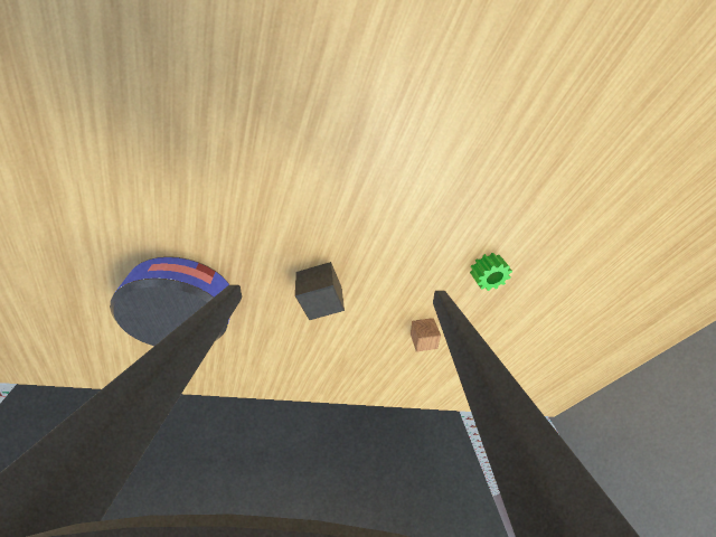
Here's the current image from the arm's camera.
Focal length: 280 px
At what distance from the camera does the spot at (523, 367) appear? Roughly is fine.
Around 433 mm
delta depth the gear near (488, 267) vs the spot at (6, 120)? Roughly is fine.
Around 105 mm
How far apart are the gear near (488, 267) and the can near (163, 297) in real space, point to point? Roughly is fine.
Around 275 mm
